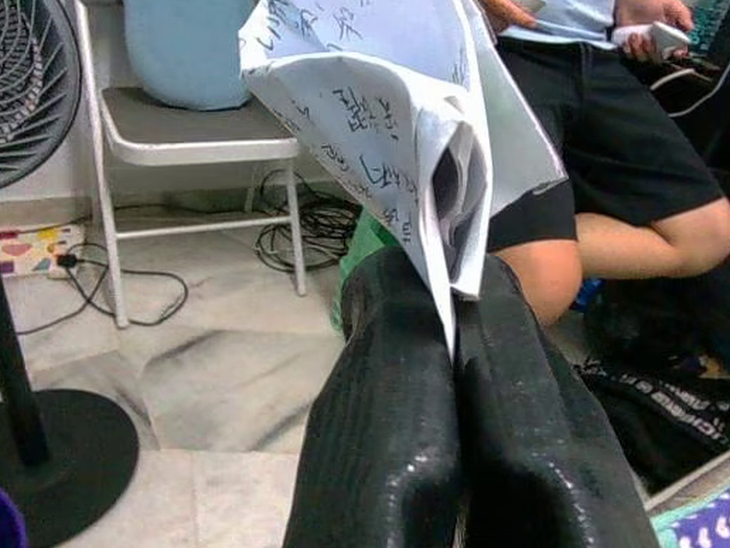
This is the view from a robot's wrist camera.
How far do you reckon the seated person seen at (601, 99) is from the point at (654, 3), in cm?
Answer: 18.5cm
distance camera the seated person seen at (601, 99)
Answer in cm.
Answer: 83.3cm
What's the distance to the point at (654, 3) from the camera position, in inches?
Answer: 33.4in
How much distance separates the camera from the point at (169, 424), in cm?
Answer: 96.7cm
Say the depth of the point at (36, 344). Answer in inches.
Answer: 41.3in
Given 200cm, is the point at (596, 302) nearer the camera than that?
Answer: Yep
